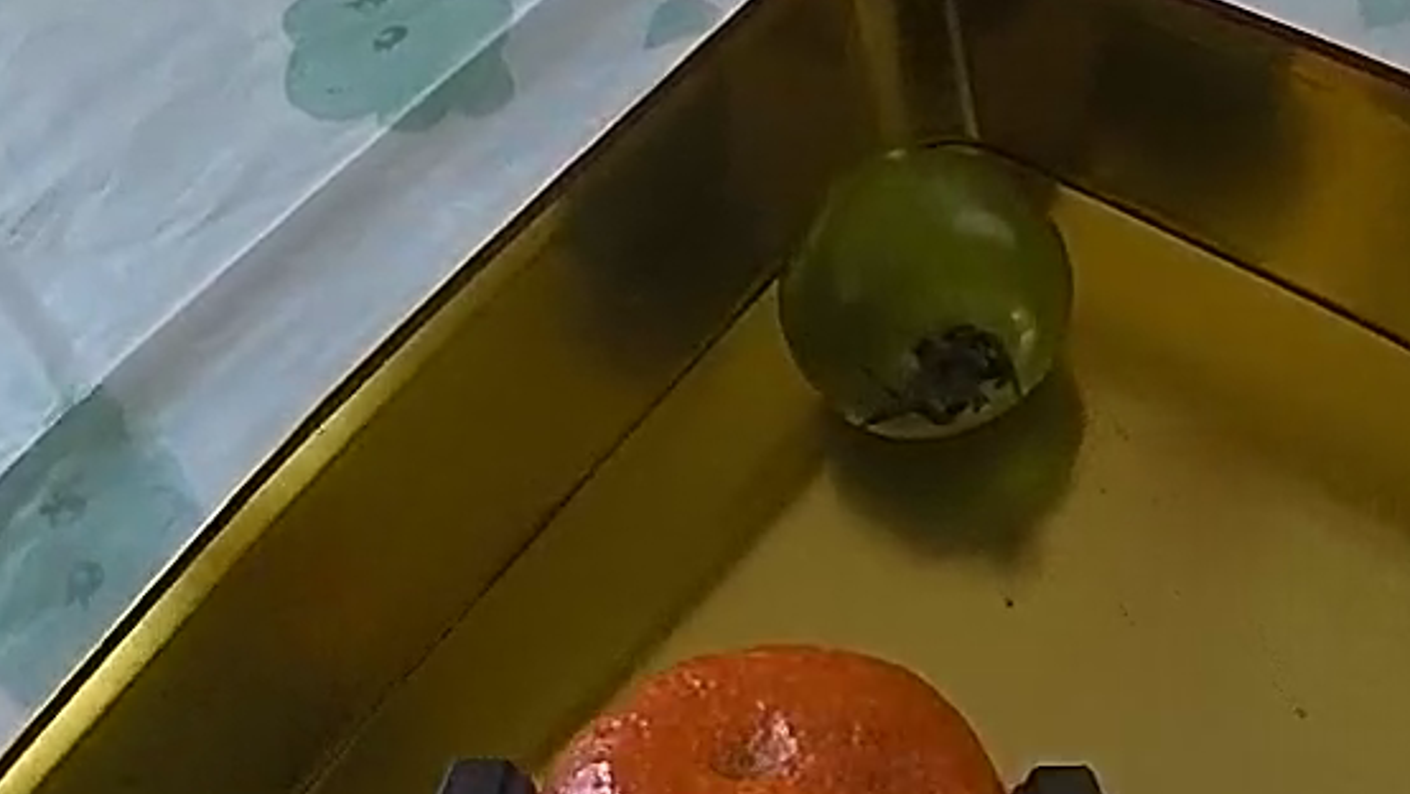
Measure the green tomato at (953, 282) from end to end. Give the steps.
Real size ≈ 3.6 cm
Edge pixels: (788, 342), (1061, 243)
Size in the image = √((1061 − 788)² + (342 − 243)²) = 290 px
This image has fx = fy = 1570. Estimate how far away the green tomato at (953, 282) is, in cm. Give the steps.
Distance from the camera = focal length × real size / size in the image = 1570 × 3.6 / 290 = 19.5 cm
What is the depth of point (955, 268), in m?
0.19
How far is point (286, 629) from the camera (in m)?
0.18
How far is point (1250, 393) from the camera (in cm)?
20.3
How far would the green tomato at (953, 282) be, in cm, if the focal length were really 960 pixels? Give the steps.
Distance from the camera = focal length × real size / size in the image = 960 × 3.6 / 290 = 11.9 cm
